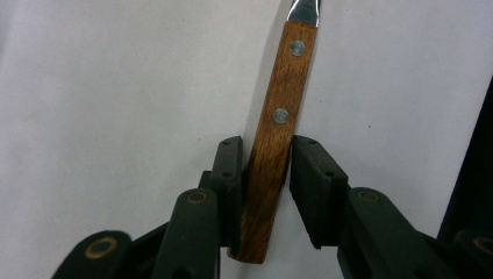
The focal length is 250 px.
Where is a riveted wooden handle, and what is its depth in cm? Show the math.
Pixel: (269, 157)
Edges: (245, 262), (300, 23)
Apparent size = sqrt((300 - 245)**2 + (262 - 23)**2) = 245 px
Physical size ~ 9.8 cm
Depth = focal length * physical size / apparent size = 250 * 9.8 / 245 = 10.0 cm
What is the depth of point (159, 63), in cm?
11.1
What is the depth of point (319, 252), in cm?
11.1
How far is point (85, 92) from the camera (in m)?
0.111
